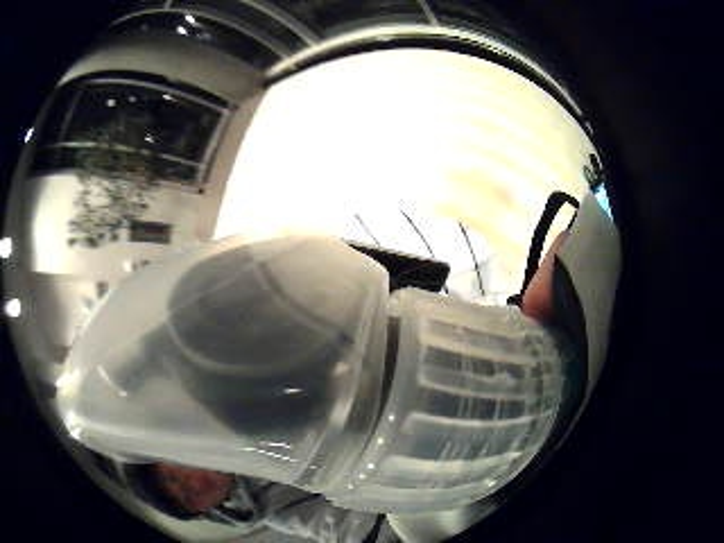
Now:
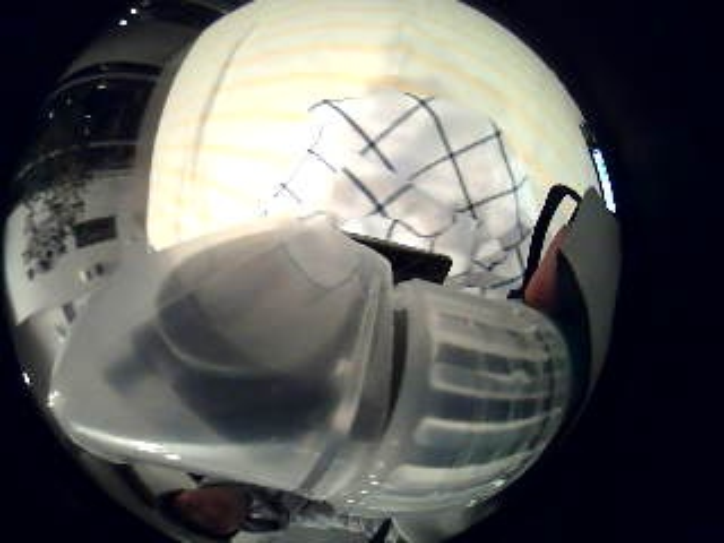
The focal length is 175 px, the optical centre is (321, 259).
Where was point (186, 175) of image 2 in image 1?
[256, 220]
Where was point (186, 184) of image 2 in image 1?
[255, 227]
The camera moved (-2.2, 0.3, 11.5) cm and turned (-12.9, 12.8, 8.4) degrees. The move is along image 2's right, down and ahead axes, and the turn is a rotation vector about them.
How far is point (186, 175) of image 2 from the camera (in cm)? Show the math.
Same point in image 1: (256, 220)
Lens distortion: too large to triangulate
Depth ≈ 31.8 cm
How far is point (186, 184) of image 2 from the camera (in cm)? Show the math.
Same point in image 1: (255, 227)
Lens distortion: too large to triangulate
Depth ≈ 32.3 cm
